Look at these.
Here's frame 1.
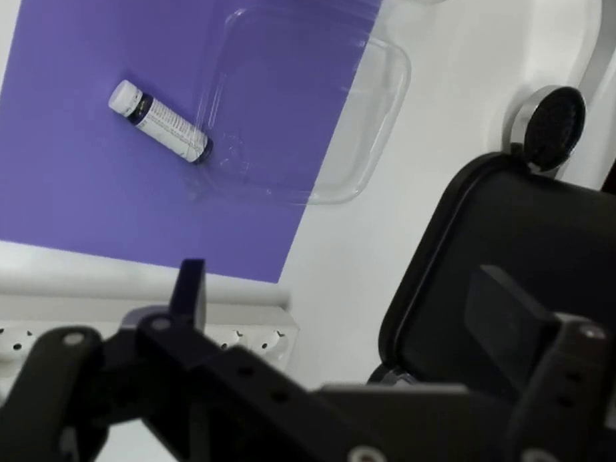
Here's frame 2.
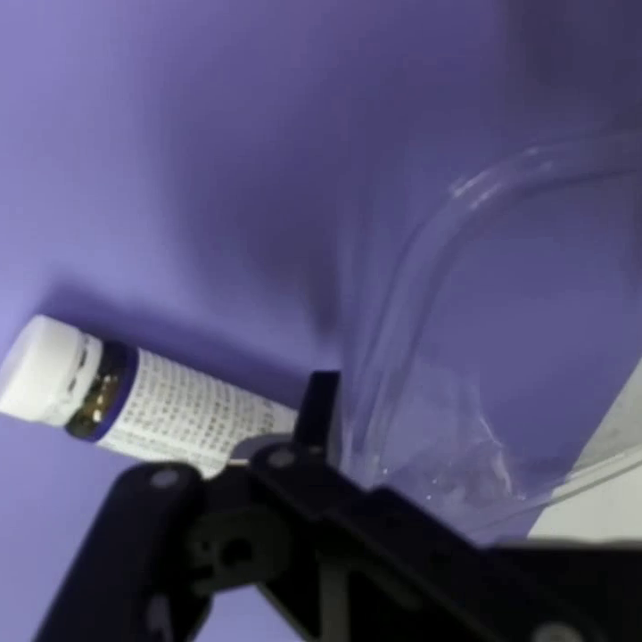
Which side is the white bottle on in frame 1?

left

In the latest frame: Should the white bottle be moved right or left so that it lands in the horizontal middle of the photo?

right

